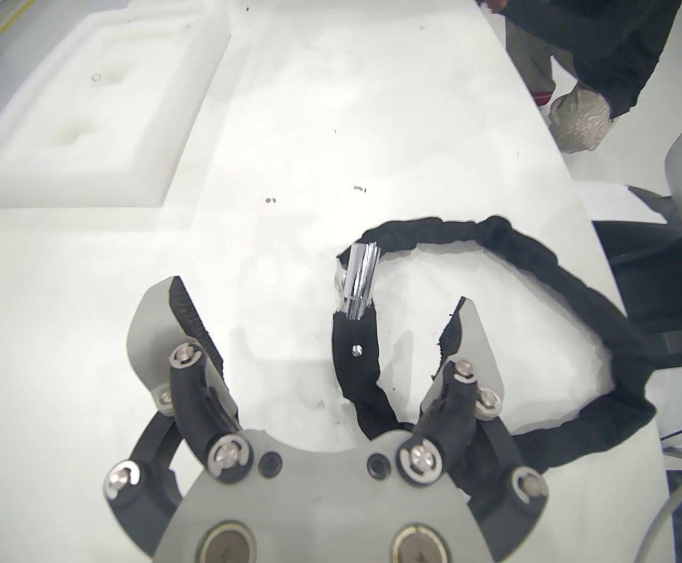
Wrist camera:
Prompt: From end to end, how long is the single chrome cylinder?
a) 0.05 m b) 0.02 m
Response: a

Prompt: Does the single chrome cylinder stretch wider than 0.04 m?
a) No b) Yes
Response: a

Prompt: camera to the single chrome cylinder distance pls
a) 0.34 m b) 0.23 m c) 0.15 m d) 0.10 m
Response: c

